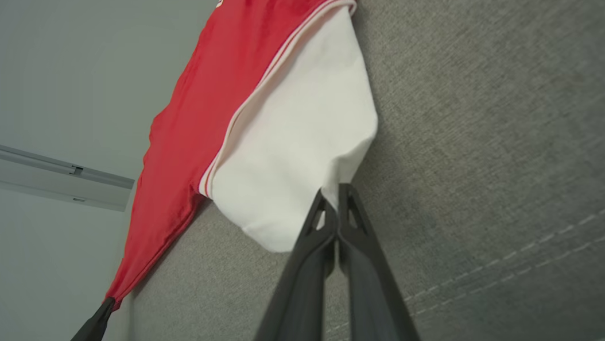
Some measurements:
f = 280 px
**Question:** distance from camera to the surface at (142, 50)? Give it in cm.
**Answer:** The estimated depth of the surface at (142, 50) from the camera is 69.8cm.

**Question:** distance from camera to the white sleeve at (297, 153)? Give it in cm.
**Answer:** The estimated depth of the white sleeve at (297, 153) from the camera is 14.1cm.

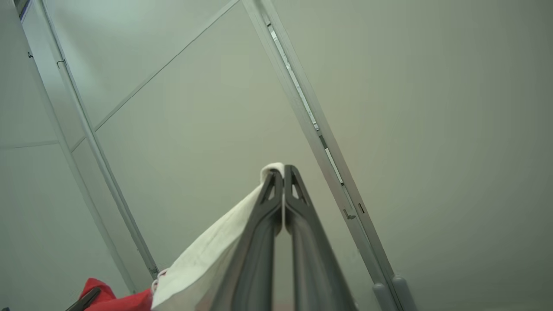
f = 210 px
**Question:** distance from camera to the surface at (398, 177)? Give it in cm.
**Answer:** The estimated depth of the surface at (398, 177) from the camera is 45.4cm.

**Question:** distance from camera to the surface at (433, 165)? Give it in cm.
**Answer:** The estimated depth of the surface at (433, 165) from the camera is 42.8cm.

